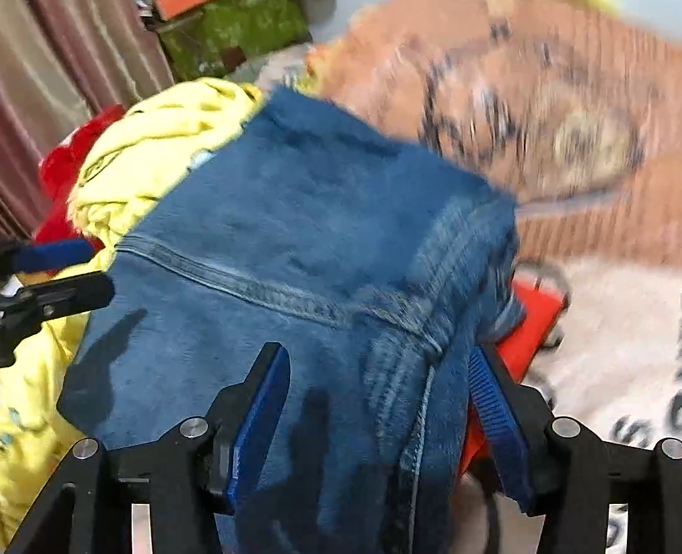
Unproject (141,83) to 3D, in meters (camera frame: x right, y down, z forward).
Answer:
(-0.842, -0.774, 1.298)

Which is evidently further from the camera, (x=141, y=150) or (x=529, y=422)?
(x=141, y=150)

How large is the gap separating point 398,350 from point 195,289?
0.124 meters

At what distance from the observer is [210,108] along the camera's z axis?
42.0 centimetres

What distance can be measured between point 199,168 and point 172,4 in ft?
3.790

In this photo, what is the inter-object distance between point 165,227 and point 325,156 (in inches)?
4.34

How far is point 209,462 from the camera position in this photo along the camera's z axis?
0.071m

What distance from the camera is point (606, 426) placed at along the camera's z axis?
152 mm

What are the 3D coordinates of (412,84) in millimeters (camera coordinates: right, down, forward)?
(62, -175, 318)

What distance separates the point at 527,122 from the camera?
0.297 m

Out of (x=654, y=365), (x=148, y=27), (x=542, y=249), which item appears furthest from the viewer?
(x=148, y=27)

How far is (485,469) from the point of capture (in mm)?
169

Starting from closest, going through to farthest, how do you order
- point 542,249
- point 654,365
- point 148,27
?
point 654,365 < point 542,249 < point 148,27

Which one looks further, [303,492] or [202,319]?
[202,319]

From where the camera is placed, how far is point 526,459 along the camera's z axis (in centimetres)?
6.6

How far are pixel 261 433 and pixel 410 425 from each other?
0.066 metres

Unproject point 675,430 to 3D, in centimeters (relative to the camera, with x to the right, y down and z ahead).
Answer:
(16.2, 8.0, 12.7)

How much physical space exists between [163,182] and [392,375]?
30.2cm

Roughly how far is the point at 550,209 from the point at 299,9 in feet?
4.731

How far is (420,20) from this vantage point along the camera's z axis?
1.095 feet

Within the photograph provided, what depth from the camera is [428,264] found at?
15.0 cm

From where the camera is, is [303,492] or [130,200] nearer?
[303,492]

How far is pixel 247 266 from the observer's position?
20.9 centimetres
